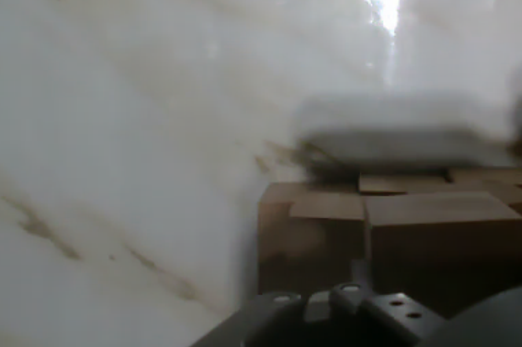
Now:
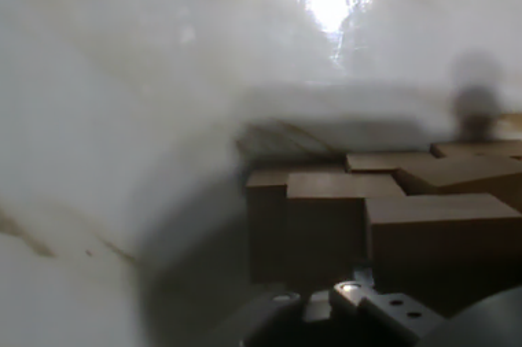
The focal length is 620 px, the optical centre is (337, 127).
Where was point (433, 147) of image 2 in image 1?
[446, 171]
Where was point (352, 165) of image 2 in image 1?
[362, 186]
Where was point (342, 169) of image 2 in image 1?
[353, 190]
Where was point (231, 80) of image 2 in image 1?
[253, 97]
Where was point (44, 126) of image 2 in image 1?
[77, 135]
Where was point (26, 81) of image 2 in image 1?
[62, 92]
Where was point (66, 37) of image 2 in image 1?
[100, 52]
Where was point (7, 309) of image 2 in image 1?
[35, 306]
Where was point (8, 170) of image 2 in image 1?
[42, 175]
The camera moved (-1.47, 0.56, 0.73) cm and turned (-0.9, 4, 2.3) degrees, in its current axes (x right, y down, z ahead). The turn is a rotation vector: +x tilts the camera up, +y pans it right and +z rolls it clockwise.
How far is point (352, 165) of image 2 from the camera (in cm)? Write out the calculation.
In image 1: (362, 186)
Lens distortion: small
Without the rotation = (362, 186) rotated by (0.9, -4, -2.3) degrees = (321, 176)
Disparity in x = 321 - 352 = -31 px
Pixels from centre = 321 - 337 = -16 px
Depth = (focal length * move right - pixels from centre * move ahead) / disparity = (620 * (-1.47) - (-16) * 0.73) / (-31) = (-911.4 - (-11.68)) / (-31) = -899.72 / (-31) = 29.0 cm
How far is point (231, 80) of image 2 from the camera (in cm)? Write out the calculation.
In image 1: (253, 97)
Lens distortion: small
Without the rotation = (253, 97) rotated by (0.9, -4, -2.3) degrees = (207, 91)
Disparity in x = 207 - 231 = -24 px
Pixels from centre = 207 - 337 = -130 px
Depth = (focal length * move right - pixels from centre * move ahead) / disparity = (620 * (-1.47) - (-130) * 0.73) / (-24) = (-911.4 - (-94.9)) / (-24) = -816.5 / (-24) = 34.0 cm
